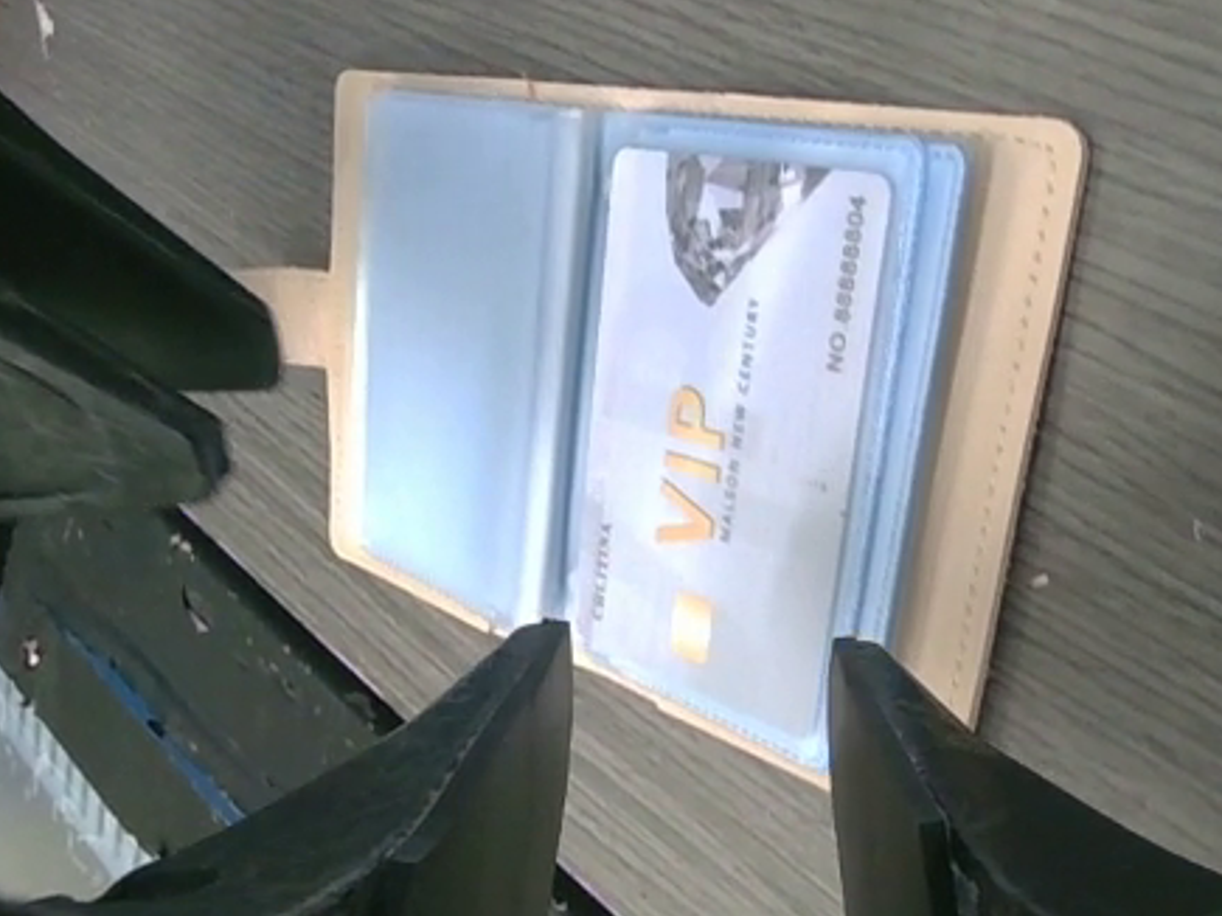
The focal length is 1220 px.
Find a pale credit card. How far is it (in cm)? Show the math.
Position in the image: (743, 251)
Endpoints: (682, 701), (754, 161)
Size in the image = √((754 - 682)² + (701 - 161)²) = 545 px
Actual size ≈ 8.8 cm
Depth = focal length × actual size / size in the image = 1220 × 8.8 / 545 = 19.7 cm
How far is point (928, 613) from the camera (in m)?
0.179
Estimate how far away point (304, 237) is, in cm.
26.9
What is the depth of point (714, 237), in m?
0.188
